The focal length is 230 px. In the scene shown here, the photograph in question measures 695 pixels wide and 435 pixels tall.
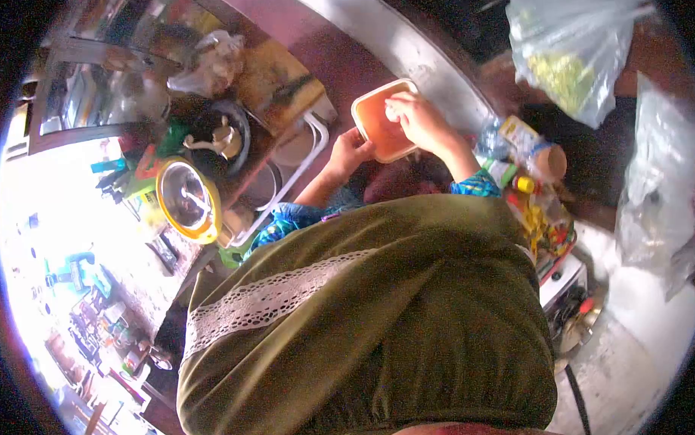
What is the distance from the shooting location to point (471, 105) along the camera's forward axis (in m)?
0.741

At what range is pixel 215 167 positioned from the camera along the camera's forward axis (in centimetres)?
52.9

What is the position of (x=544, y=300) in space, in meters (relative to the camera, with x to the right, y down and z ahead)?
(0.818, 0.363, 0.672)

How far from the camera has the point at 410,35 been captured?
2.098 feet

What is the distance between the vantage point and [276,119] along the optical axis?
51.8cm

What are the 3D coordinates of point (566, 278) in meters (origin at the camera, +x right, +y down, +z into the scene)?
(0.908, 0.272, 0.625)

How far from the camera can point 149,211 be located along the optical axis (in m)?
0.565

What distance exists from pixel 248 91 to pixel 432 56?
0.650 m

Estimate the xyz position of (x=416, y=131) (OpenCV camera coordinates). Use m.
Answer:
(0.103, -0.130, 0.325)

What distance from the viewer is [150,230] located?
600 millimetres

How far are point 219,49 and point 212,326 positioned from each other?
0.594 metres

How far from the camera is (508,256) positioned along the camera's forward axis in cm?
25.6

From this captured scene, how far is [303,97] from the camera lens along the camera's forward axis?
50.7 cm

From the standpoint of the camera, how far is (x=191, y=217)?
567 millimetres
